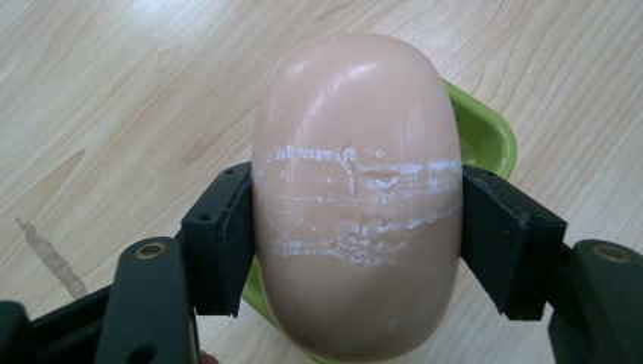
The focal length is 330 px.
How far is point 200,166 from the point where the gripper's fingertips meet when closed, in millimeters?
110

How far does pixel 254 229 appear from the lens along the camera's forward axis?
0.085 m

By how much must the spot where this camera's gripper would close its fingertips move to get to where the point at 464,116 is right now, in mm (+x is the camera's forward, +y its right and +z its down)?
(40, 56, -32)

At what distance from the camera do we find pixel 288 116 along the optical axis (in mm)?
77

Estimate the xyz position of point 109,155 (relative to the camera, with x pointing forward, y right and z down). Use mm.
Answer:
(194, -125, -16)

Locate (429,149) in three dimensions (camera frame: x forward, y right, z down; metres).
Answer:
(0.076, 0.025, -0.008)

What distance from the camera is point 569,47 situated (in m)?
0.185

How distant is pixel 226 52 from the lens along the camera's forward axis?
201mm

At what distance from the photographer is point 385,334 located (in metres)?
0.078

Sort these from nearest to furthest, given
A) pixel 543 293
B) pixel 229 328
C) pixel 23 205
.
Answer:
1. pixel 543 293
2. pixel 229 328
3. pixel 23 205

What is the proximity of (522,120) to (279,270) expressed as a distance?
16.5cm

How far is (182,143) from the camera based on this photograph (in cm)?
19.1

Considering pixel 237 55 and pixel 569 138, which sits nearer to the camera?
pixel 569 138

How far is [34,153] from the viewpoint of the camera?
199 mm

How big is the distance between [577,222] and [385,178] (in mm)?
149

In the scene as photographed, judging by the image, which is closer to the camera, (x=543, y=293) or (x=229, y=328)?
(x=543, y=293)

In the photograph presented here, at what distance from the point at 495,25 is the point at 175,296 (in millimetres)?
216

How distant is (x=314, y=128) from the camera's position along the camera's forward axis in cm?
7.5

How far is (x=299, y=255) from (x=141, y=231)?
143 millimetres

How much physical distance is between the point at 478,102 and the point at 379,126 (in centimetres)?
9.3

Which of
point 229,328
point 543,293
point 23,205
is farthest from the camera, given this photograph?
point 23,205

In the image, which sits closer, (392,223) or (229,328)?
(392,223)

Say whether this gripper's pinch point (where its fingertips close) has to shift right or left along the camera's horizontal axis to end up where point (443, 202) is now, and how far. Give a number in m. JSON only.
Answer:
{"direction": "right", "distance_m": 0.019}

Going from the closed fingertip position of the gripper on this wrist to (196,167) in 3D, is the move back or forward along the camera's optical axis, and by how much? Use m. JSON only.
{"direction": "forward", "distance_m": 0.076}

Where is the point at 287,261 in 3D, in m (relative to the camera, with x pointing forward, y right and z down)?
(0.077, -0.008, 0.019)

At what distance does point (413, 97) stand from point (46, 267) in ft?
0.711

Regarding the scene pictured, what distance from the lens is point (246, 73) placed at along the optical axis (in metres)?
0.197
